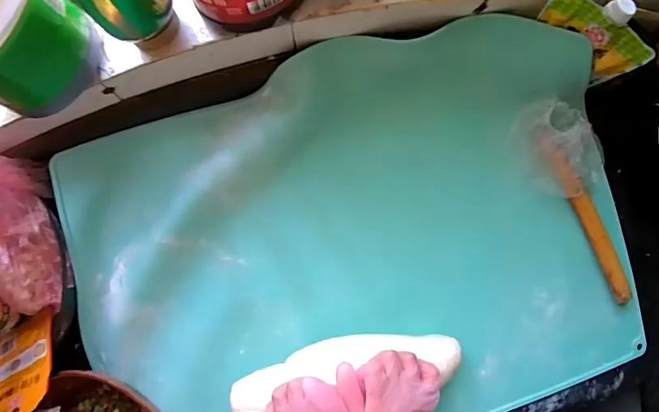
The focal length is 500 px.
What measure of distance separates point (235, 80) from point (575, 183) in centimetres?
41.9

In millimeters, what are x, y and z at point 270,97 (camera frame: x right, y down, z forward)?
(-66, -124, 552)

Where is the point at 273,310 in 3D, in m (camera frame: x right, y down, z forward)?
(-0.065, 0.119, 0.562)

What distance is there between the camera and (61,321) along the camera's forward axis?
20.51 inches

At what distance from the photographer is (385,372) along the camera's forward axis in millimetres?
467

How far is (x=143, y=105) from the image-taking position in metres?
0.55

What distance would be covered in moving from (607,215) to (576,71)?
0.626ft

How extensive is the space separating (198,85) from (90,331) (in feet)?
1.04

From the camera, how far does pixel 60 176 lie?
553 millimetres

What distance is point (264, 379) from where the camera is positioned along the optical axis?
503mm

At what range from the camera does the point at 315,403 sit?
0.45 metres

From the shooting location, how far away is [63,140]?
54.0 centimetres

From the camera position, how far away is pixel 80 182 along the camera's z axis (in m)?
0.56

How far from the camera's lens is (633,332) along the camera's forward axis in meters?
0.56

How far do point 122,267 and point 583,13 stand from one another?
1.907 feet

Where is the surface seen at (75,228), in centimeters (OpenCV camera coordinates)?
(-31.0, 1.3, 55.6)
